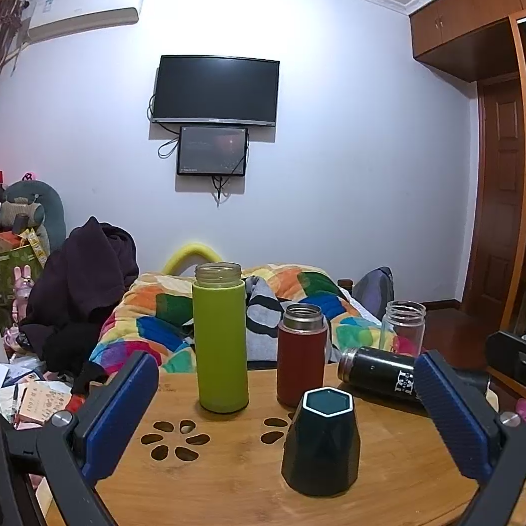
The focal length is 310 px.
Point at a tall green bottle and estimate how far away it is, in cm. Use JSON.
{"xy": [217, 291], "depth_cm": 32.1}
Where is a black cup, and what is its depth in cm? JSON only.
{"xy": [321, 447], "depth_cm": 21.9}
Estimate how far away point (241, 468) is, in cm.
25.6
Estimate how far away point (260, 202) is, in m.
1.876
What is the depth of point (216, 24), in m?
1.502
